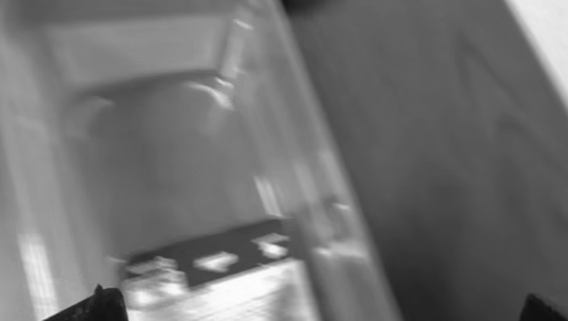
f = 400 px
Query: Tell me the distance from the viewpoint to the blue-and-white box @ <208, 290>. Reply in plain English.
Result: It's roughly 22.6 cm from the lens.
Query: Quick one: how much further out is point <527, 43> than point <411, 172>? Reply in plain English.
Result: That's about 9.7 cm.
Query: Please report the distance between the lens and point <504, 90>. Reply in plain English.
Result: It's about 39.5 cm away.
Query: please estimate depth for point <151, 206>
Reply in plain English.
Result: Its depth is about 26.2 cm.
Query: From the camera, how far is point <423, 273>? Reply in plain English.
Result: That's 30.4 cm.
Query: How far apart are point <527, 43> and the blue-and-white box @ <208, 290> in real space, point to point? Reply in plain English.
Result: About 42.6 cm apart.
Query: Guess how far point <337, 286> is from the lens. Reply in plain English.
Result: Roughly 22.6 cm from the viewpoint.
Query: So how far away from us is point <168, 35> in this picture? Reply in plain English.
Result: 24.0 cm or so.
